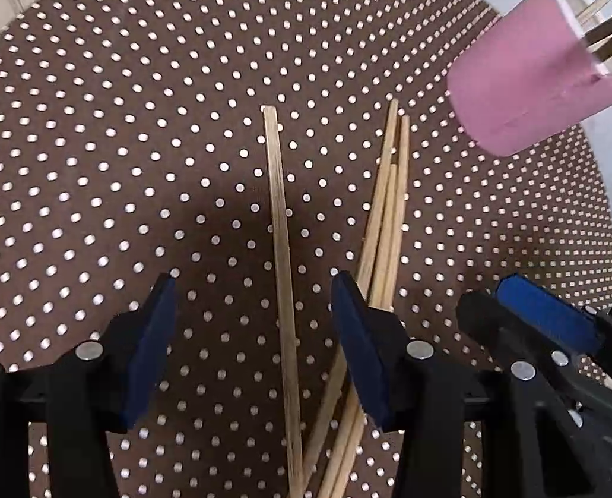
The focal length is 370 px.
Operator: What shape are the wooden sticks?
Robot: The wooden sticks are long, thin and straight.
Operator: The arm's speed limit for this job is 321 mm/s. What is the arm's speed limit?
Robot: The arm's speed limit is 321 mm/s.
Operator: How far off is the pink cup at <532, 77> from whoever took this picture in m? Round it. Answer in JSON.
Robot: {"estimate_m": 0.16}
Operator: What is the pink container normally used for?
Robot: Holding things
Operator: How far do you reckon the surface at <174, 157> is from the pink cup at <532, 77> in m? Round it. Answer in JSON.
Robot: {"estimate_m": 0.19}
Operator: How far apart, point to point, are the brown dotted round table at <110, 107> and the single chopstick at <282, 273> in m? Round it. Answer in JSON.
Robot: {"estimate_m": 0.11}
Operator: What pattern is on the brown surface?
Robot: Dots
